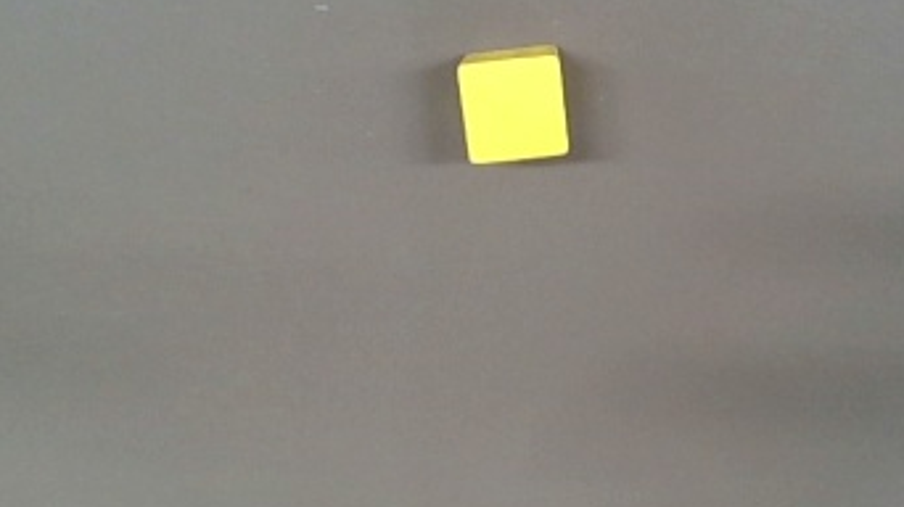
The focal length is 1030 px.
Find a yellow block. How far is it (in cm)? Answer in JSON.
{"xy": [516, 109], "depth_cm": 49.4}
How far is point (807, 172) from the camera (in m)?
0.549
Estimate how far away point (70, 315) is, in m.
0.590
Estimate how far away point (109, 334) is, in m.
0.593
